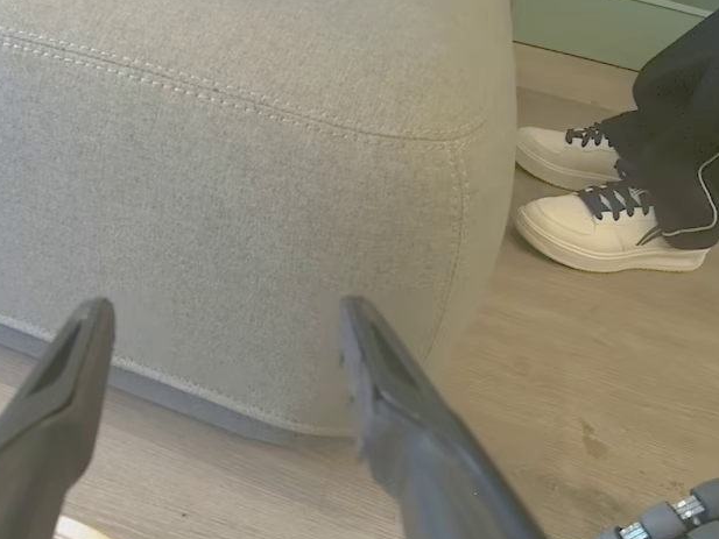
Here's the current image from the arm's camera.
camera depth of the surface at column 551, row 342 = 75.0 centimeters
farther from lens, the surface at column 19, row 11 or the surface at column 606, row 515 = the surface at column 606, row 515
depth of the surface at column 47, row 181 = 31.5 centimeters
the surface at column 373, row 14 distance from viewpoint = 35.4 centimeters
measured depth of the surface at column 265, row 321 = 35.0 centimeters
